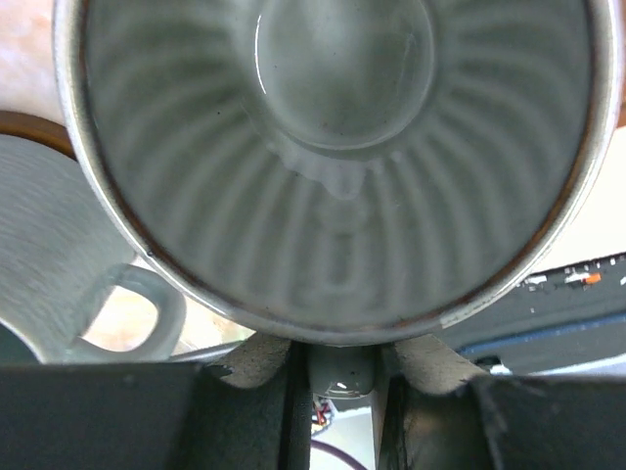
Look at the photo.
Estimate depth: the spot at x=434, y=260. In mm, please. 102 mm
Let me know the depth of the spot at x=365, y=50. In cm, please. 12.6 cm
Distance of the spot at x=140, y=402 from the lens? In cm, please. 3.3 cm
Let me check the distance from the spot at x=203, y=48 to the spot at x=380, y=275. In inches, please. 2.9 in
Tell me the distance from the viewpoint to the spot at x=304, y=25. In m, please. 0.122 m
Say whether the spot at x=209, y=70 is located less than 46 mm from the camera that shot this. no
